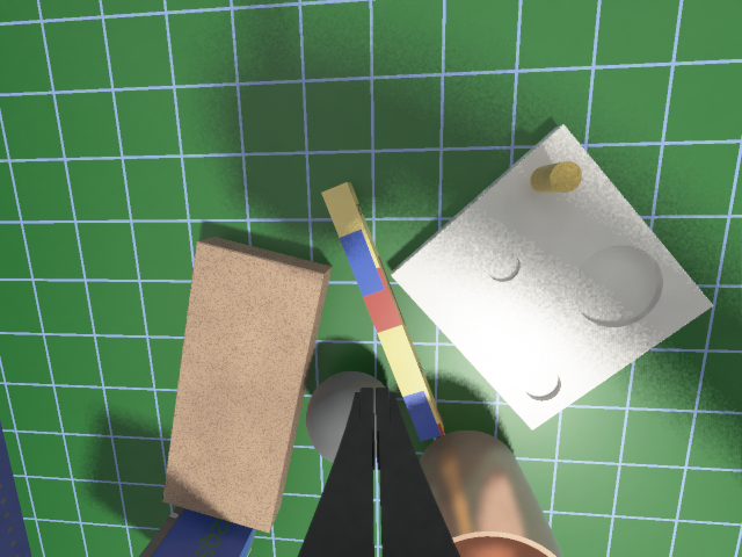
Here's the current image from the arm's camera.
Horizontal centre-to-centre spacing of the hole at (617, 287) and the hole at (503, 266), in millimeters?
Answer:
66
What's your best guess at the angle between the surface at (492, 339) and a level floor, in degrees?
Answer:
0
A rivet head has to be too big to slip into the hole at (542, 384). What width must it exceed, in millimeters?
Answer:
22
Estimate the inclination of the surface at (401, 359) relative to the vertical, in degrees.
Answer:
90
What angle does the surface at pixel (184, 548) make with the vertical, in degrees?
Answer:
0
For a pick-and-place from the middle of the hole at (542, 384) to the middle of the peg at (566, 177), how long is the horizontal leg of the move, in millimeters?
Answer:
125
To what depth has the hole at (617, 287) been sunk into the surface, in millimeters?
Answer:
5
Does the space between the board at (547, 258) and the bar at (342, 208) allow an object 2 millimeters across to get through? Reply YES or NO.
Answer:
YES
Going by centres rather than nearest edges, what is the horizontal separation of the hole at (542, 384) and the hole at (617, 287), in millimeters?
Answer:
73
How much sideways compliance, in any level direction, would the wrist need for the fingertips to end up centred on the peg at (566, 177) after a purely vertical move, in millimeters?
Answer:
120
